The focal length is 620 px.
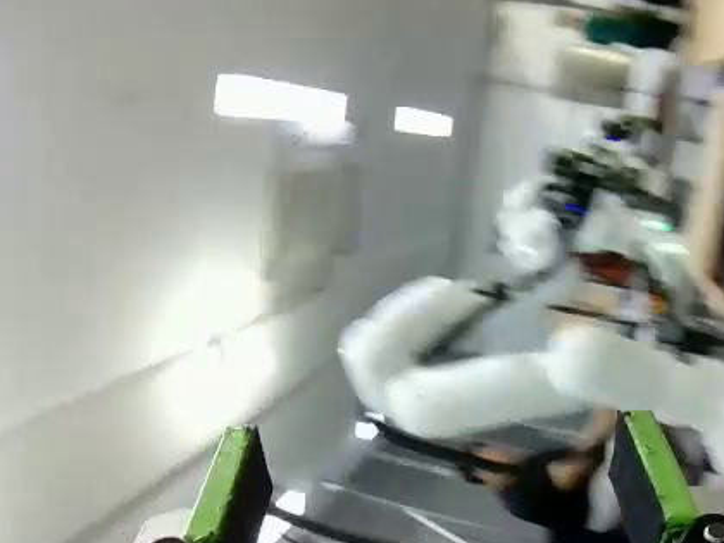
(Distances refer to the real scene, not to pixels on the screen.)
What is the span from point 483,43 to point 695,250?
5.12 meters

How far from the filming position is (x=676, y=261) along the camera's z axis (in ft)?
7.26

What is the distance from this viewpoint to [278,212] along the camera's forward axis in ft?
10.16

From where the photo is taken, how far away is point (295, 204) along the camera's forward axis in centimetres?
324.1

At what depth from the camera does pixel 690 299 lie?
2.22m

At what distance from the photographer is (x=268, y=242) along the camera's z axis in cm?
305.3

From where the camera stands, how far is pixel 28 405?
74.04 inches

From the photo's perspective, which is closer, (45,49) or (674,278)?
(45,49)

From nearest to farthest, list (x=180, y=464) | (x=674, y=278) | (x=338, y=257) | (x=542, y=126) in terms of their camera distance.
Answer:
1. (x=674, y=278)
2. (x=180, y=464)
3. (x=338, y=257)
4. (x=542, y=126)

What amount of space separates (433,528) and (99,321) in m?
2.97

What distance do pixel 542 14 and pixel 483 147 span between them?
52.73 inches

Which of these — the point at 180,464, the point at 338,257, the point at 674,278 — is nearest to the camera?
the point at 674,278

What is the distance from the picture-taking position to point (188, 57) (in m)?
2.30

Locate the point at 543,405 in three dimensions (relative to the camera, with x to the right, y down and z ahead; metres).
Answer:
(0.279, 0.208, 0.926)

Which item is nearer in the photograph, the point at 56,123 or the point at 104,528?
the point at 56,123

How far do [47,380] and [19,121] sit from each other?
2.824 ft

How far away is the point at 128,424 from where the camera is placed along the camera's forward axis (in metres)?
2.35

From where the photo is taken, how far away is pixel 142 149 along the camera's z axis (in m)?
2.19

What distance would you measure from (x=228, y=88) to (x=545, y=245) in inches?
72.29

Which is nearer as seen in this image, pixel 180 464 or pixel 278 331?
pixel 180 464

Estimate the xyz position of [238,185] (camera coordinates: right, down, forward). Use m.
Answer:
(-0.557, -0.387, 2.782)

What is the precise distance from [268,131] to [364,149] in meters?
1.03

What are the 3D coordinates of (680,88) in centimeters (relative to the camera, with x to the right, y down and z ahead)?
(121.2, -70.7, 212.9)
